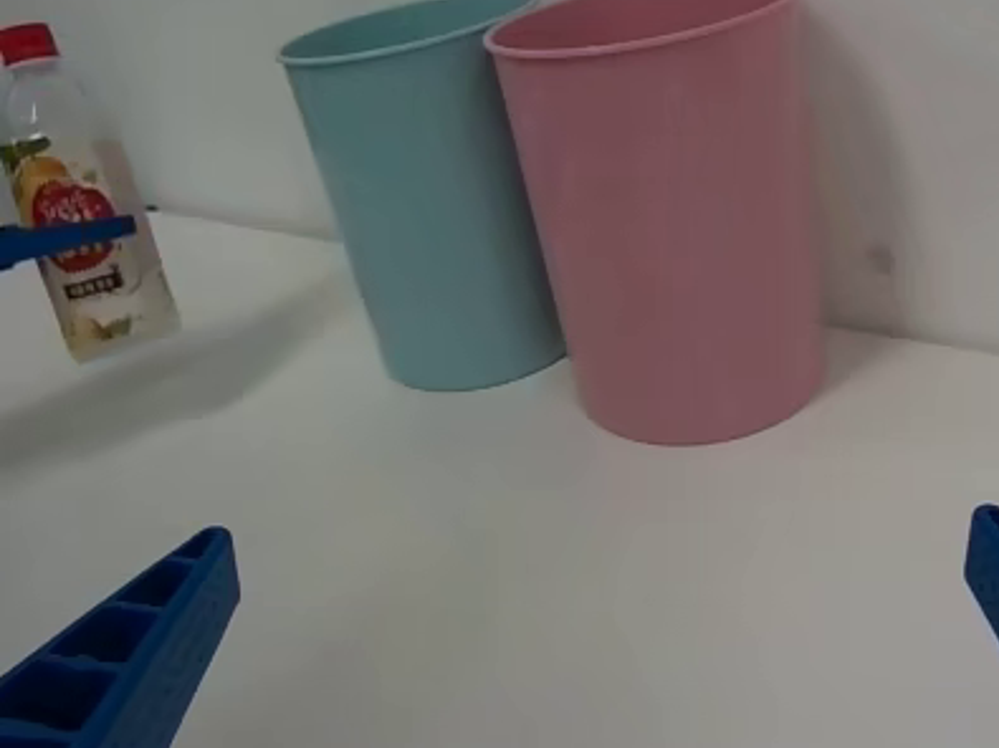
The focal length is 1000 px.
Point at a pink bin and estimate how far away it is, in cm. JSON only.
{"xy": [663, 193], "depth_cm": 47.3}
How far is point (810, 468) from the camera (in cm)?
50.2
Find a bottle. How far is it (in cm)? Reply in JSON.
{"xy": [77, 213], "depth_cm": 63.0}
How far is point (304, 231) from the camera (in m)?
0.937
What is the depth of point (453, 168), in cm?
56.9
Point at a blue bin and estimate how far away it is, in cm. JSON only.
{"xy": [428, 180], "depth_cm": 57.0}
